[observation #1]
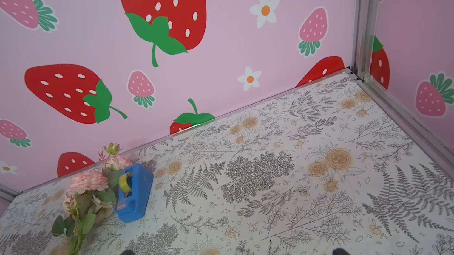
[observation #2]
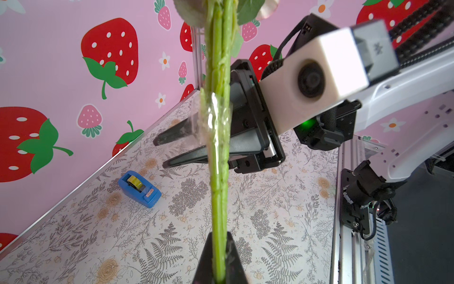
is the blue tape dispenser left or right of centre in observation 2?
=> left
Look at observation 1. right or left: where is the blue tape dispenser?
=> left
